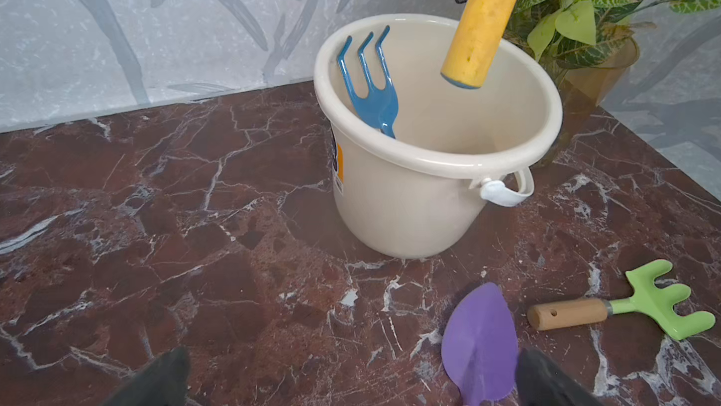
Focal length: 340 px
The purple trowel near (478, 347) never gets reached by a sideways scan starting at the image centre if the scan goes which way, right or left? Format: JSON
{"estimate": "left"}

For someone being photographed and looking back at this camera, is the green rake near (623, 307) on their right or left? Format: JSON
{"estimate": "left"}

Would denying that the green rake near (623, 307) is to the left of the purple trowel near (478, 347) be a mistake? Format: JSON
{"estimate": "no"}

